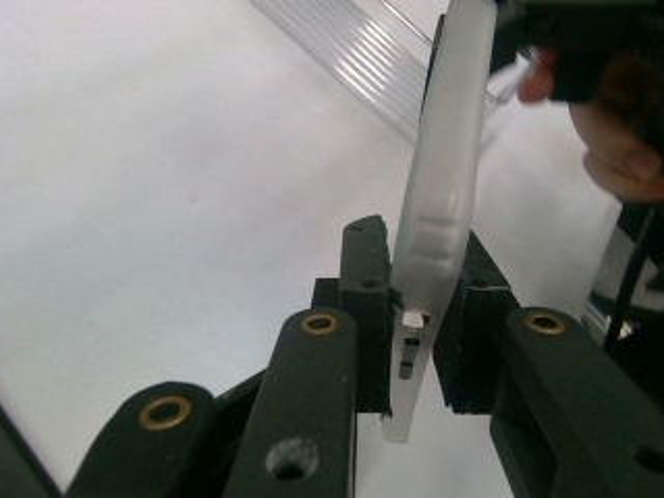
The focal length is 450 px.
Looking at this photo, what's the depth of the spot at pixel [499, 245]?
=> 334 mm
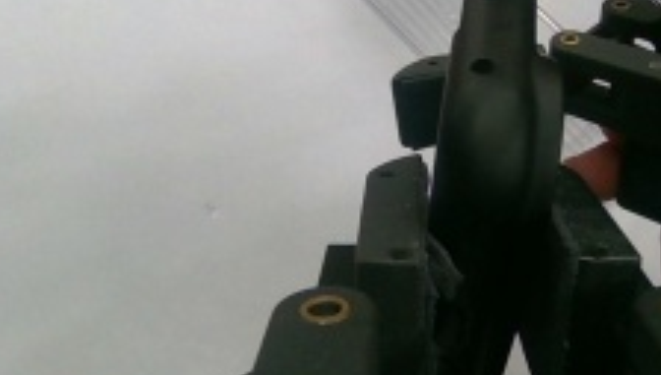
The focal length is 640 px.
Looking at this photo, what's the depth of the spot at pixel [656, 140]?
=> 151 mm
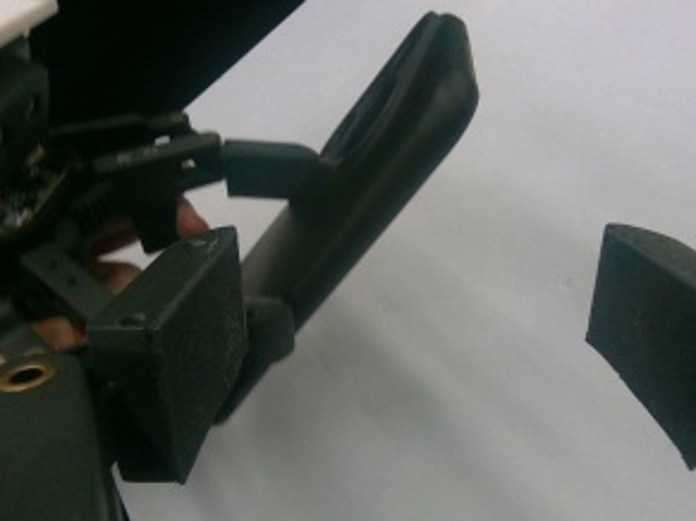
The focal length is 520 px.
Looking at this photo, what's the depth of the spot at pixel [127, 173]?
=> 200 mm
